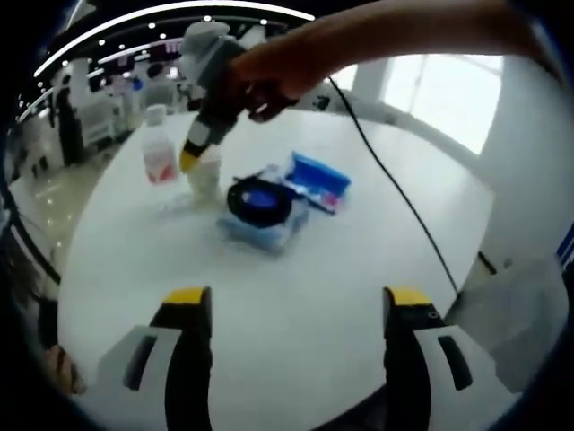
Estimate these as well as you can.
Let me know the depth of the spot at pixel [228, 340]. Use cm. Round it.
~16cm
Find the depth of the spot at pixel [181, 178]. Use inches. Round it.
~14in
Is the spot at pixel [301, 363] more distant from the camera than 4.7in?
yes
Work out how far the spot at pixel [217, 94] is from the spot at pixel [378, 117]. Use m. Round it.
~1.74m
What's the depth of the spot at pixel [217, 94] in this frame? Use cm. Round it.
~16cm
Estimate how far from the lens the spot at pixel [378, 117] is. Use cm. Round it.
~148cm
